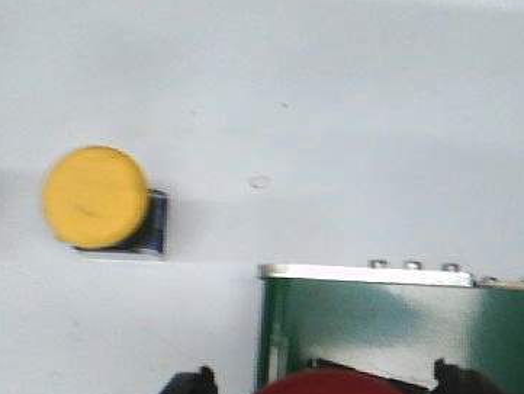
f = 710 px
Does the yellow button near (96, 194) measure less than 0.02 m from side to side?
No.

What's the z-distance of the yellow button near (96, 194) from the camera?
That's 25.9 cm.

